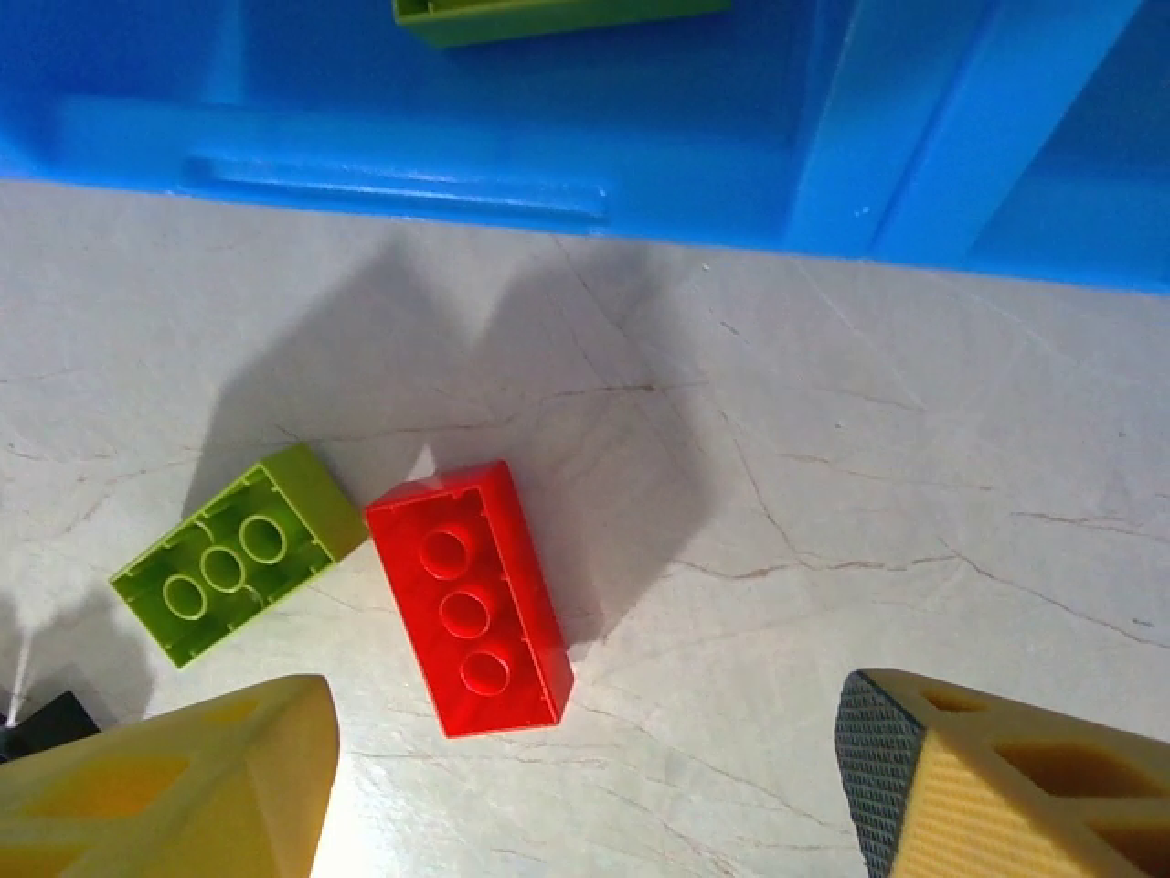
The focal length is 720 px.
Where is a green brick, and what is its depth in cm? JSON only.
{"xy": [282, 522], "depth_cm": 17.8}
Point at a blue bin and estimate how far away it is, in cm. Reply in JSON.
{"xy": [980, 136], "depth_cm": 7.8}
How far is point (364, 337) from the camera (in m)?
0.184
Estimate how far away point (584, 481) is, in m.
0.182
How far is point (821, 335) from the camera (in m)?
0.162
